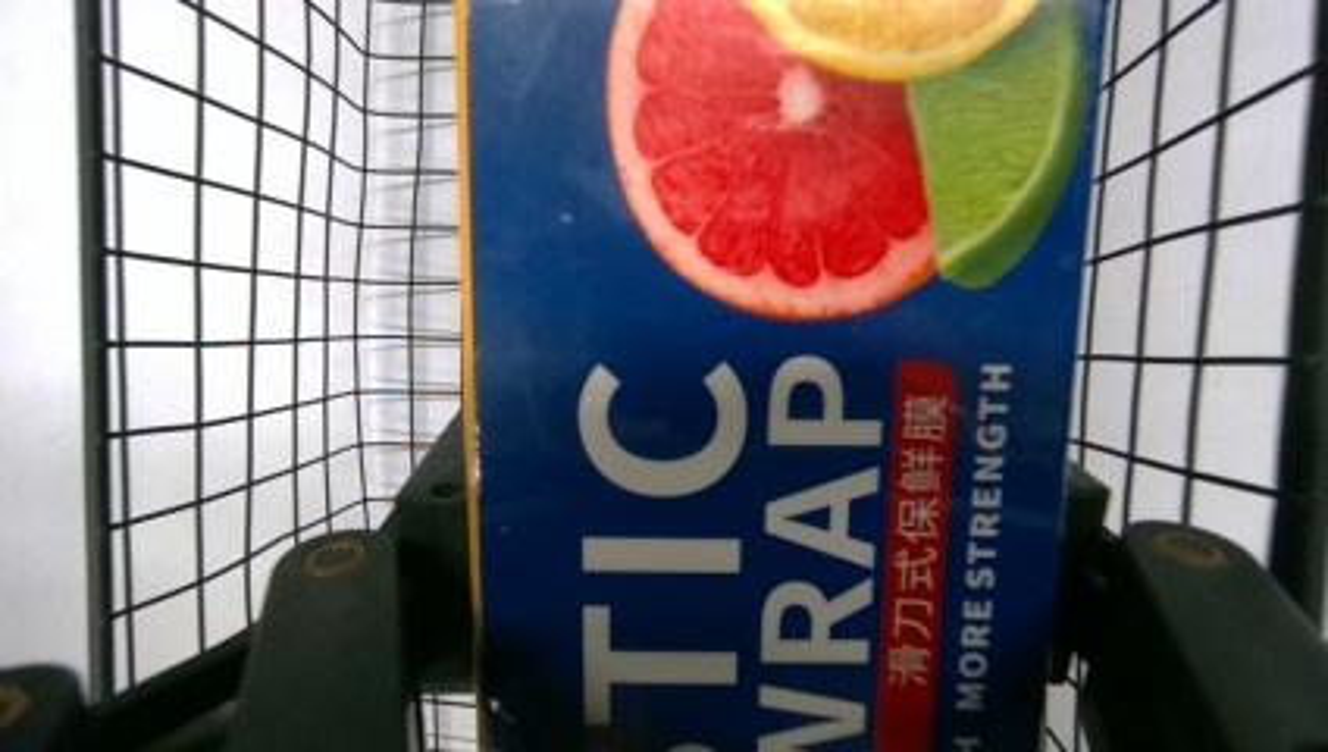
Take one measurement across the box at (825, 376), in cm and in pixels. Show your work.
Real span ≈ 4.7 cm
Edges: (465, 376), (1072, 376)
Span in the image = 1072 - 465 = 607 px
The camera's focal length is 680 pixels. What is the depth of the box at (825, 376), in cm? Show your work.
Distance from the camera = focal length × real span / span in the image = 680 × 4.7 / 607 = 5.3 cm
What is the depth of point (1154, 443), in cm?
14.0
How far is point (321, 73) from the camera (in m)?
0.168
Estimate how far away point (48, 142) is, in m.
0.183
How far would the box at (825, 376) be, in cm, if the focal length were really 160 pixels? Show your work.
Distance from the camera = focal length × real span / span in the image = 160 × 4.7 / 607 = 1.2 cm
